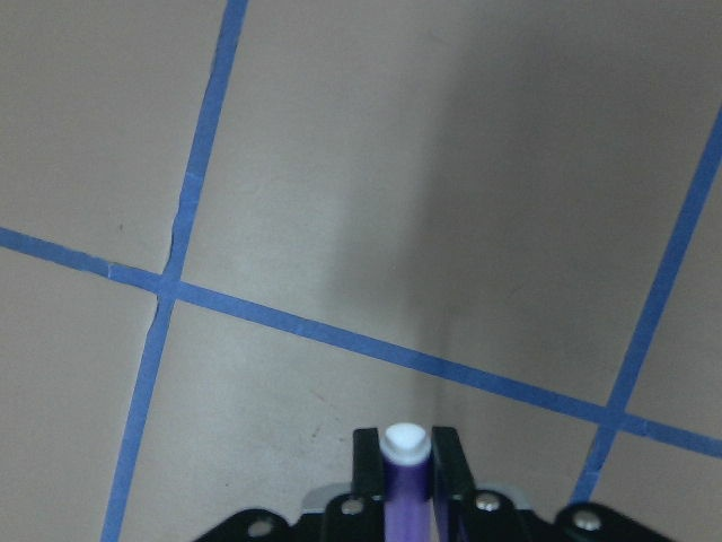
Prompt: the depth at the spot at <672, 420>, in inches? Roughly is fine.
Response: 11 in

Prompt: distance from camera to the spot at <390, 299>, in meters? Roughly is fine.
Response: 0.27 m

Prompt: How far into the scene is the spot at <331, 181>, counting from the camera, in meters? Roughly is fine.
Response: 0.26 m

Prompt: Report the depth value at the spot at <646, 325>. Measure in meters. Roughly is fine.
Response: 0.27 m

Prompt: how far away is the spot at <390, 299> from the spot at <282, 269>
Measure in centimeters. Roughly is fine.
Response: 6 cm

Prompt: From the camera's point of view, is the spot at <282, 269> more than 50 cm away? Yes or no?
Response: no

